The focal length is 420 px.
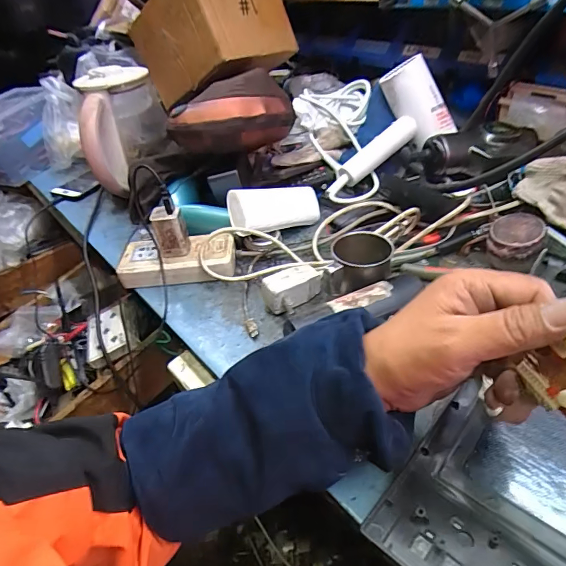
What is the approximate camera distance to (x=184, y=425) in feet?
1.027

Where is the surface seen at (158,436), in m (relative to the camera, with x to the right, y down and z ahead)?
(-0.098, 0.121, 0.325)

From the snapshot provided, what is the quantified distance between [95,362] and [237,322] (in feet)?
0.807

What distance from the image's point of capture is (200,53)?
68.9 cm

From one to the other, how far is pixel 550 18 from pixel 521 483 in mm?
499

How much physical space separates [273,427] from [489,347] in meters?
0.148

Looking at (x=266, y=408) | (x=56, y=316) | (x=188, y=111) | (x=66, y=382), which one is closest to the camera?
(x=266, y=408)

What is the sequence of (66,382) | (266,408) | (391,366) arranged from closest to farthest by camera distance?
(391,366) → (266,408) → (66,382)

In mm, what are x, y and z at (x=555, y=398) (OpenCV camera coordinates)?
(153, 65, 227)

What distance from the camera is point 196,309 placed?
0.516 metres

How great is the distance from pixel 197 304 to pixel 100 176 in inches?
13.53

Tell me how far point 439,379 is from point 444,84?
71.7cm

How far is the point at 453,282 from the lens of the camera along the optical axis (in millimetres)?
260

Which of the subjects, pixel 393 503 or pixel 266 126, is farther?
pixel 266 126

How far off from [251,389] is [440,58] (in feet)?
2.325

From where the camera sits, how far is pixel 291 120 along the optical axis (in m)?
0.623

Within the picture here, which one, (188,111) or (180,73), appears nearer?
(188,111)

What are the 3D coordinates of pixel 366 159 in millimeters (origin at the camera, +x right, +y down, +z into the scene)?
(128, -188, 642)

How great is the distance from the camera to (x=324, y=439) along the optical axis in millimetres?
273

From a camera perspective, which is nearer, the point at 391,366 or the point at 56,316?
the point at 391,366

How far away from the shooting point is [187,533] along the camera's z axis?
335 mm

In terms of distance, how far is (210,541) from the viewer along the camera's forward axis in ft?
2.989

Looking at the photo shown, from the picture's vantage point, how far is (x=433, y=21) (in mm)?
681
